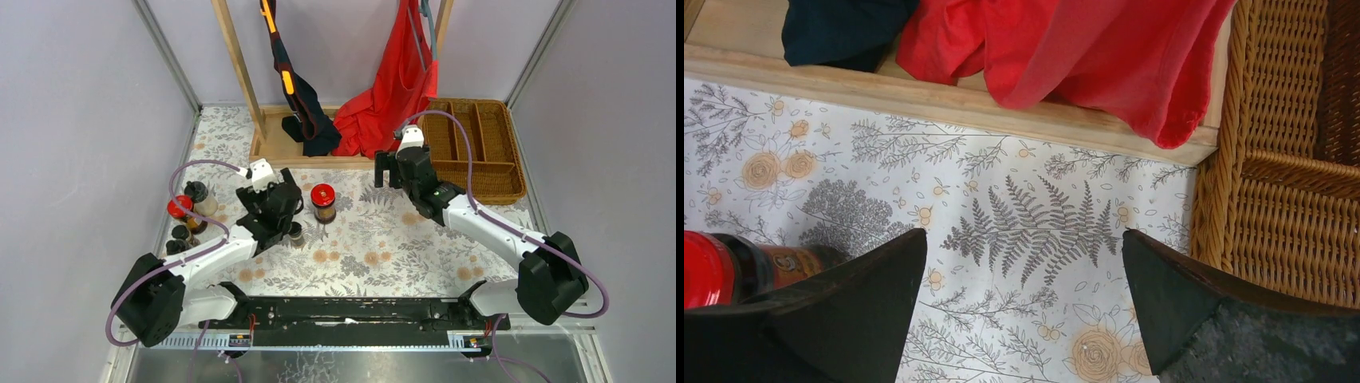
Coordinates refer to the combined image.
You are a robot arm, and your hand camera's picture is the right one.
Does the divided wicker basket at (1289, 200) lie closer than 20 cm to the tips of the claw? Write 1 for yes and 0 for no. 0
